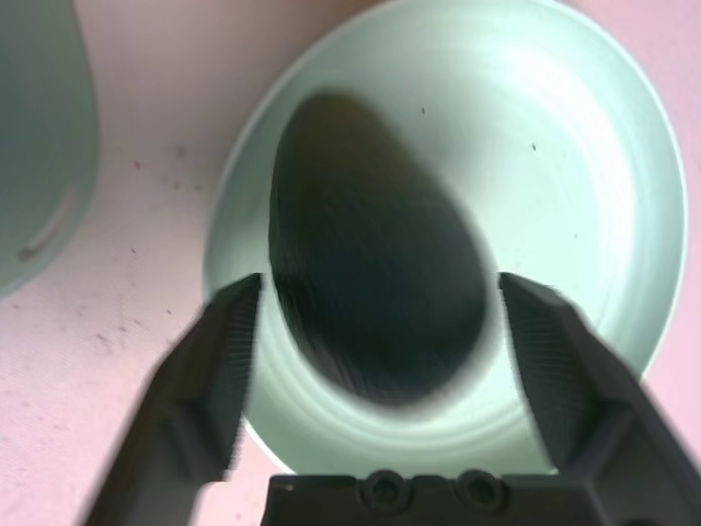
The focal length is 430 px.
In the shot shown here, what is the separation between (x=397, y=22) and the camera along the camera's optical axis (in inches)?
5.92

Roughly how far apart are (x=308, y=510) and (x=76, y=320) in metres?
0.135

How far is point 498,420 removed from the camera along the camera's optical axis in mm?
206

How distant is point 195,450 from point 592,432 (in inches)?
3.00

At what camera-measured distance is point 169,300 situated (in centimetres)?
16.6

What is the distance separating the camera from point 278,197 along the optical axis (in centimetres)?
14.3

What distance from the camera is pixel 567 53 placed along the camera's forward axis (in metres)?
0.167

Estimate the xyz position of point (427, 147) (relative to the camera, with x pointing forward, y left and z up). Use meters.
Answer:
(0.173, -0.033, 0.046)

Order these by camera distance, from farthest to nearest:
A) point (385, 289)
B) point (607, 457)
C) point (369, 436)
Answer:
point (369, 436) → point (385, 289) → point (607, 457)

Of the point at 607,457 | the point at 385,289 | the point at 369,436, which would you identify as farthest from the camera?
the point at 369,436

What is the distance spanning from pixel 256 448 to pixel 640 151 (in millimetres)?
216

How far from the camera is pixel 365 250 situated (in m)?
0.127

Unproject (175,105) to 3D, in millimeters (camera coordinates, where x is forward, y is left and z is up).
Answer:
(150, 59, 55)

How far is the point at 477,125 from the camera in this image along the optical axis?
175 millimetres

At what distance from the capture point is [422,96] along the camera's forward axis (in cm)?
16.5

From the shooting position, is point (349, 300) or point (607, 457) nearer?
point (607, 457)

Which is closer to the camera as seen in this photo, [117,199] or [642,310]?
[117,199]

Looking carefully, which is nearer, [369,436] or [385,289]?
[385,289]

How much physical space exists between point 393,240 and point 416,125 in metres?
0.065

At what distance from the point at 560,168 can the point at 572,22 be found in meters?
0.058

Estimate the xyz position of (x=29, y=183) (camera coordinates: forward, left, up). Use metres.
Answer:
(0.142, 0.105, 0.026)

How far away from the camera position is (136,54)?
0.143 m

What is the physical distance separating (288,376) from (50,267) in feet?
0.318
